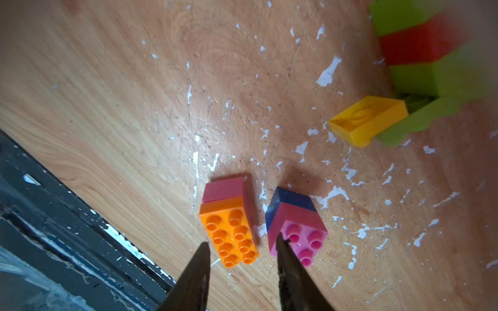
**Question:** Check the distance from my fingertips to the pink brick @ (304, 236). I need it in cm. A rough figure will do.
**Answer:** roughly 5 centimetres

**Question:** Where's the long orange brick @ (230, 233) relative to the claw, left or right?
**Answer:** left

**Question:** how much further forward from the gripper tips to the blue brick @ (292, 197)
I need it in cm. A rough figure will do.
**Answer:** roughly 5 centimetres

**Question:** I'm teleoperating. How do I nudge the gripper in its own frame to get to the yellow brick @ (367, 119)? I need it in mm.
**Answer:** right: 71 millimetres; up: 58 millimetres; forward: 36 millimetres

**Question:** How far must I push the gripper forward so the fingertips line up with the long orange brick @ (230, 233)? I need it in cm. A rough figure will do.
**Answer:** roughly 2 centimetres

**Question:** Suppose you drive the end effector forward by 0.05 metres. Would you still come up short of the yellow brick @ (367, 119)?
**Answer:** no

